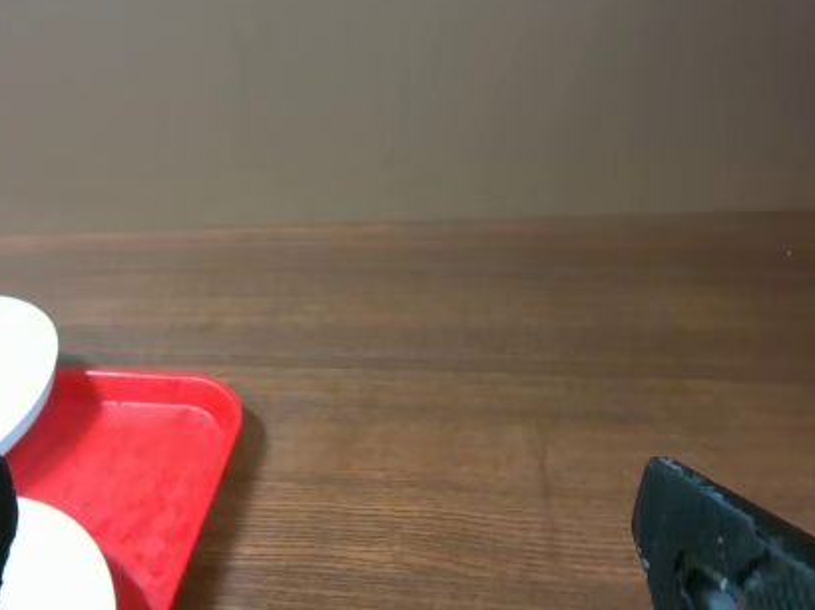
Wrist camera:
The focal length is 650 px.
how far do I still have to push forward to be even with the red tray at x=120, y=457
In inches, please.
Looks like 8.0 in.
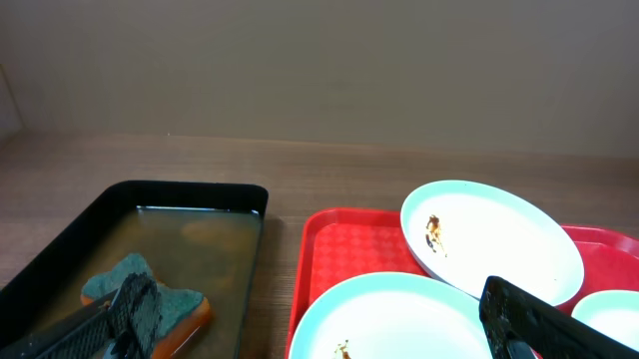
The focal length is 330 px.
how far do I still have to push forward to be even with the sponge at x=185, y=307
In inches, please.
Looks like 4.2 in.
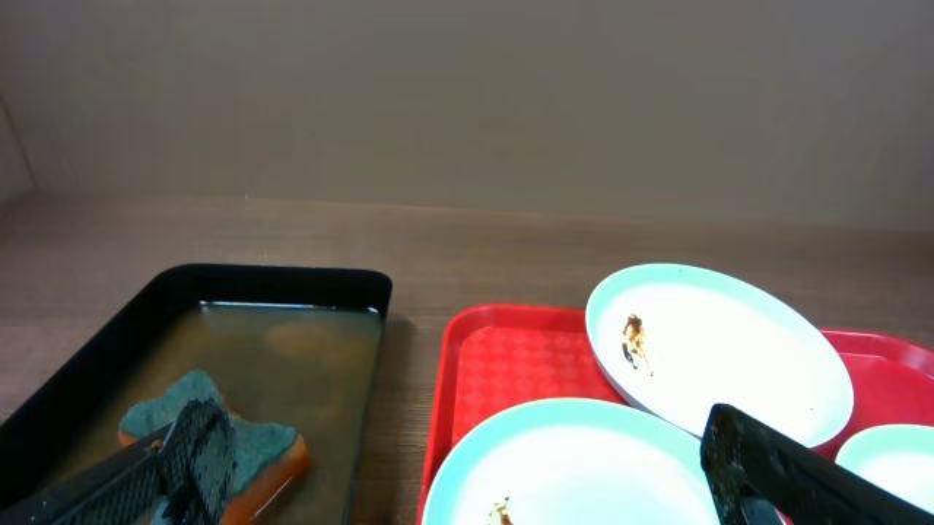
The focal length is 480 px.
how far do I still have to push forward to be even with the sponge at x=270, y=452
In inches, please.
Looks like 4.2 in.
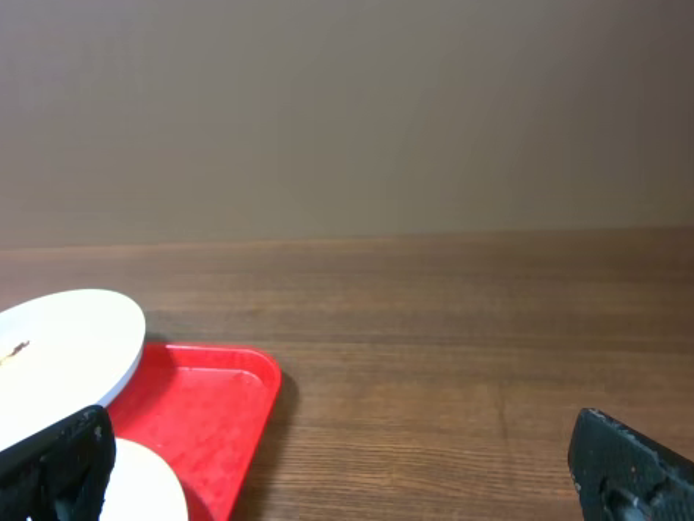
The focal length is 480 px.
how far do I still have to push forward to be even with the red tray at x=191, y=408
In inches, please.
Looks like 8.0 in.
